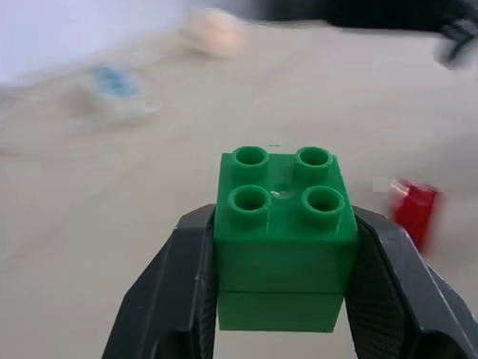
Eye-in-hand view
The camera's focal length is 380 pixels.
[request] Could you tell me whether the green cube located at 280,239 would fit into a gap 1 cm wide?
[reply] Nope.
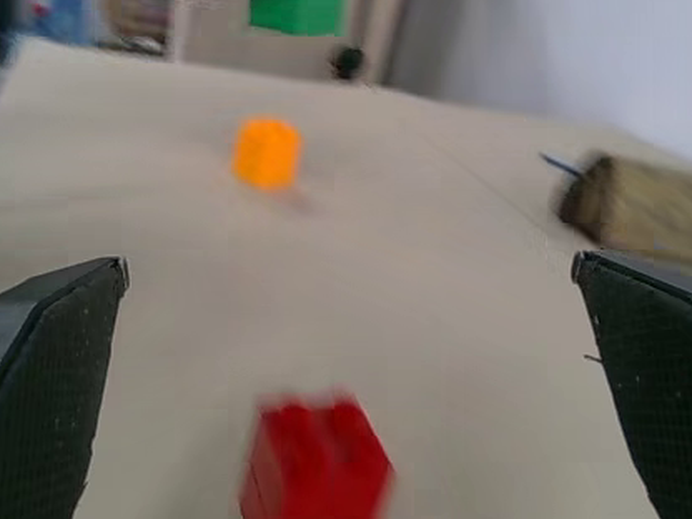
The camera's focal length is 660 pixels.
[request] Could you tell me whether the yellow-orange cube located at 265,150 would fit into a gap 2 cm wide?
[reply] Nope.
